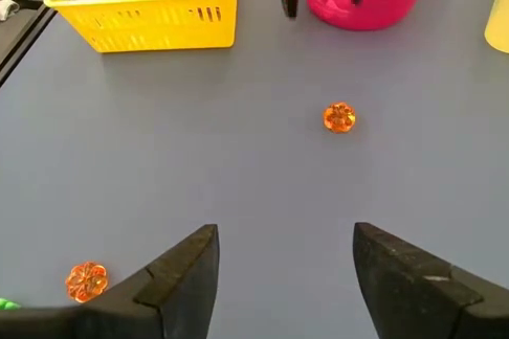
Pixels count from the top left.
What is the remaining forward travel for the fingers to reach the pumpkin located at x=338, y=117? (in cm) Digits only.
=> 15.6
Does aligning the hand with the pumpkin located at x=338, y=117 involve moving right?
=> Yes.
